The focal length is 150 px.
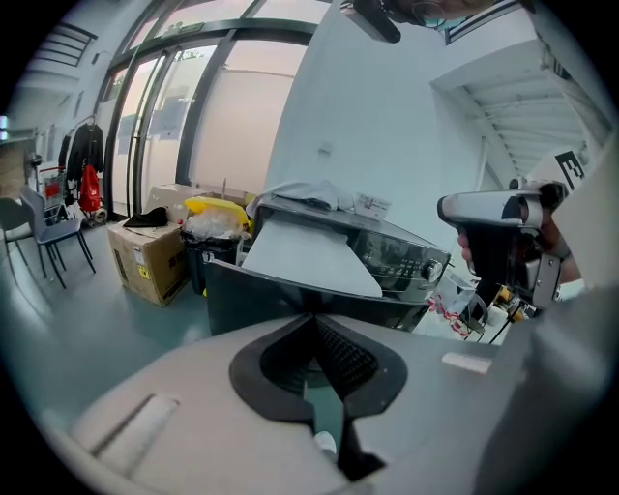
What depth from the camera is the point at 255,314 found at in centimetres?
11.1

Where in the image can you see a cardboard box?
(146, 260)

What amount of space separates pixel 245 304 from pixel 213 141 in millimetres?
1671

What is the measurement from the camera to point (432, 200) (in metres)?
1.185

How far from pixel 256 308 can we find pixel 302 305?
38mm

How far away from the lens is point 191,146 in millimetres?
1027

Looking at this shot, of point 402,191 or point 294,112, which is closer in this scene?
point 294,112

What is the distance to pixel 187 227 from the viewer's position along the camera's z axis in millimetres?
712

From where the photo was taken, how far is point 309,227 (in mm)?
289

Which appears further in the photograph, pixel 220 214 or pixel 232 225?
pixel 232 225

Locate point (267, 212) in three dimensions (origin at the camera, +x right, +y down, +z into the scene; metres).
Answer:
(-0.083, -0.064, 0.268)

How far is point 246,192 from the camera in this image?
134.2 cm

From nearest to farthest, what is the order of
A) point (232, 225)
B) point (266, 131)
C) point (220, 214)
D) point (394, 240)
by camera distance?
point (394, 240)
point (220, 214)
point (232, 225)
point (266, 131)

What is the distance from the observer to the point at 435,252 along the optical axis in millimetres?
337

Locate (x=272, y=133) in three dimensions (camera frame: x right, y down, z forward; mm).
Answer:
(-348, -1015, 1109)

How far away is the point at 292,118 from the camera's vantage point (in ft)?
2.720

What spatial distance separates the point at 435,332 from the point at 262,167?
192.8 centimetres

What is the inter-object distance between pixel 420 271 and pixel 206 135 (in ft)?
6.113
